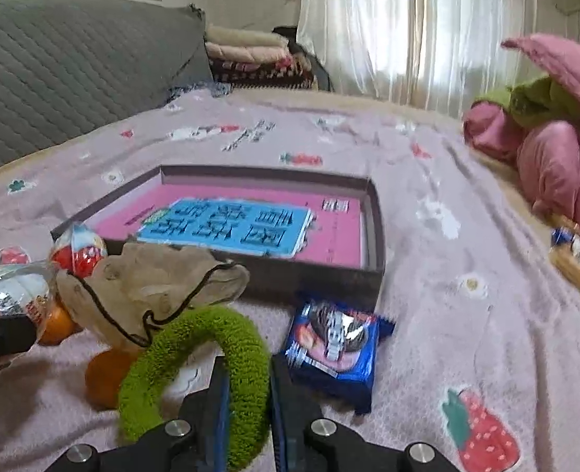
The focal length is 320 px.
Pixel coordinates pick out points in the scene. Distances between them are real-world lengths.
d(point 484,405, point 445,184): 0.418 m.
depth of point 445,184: 0.502 m.
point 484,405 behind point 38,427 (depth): 0.041 m.
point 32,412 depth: 0.125 m.
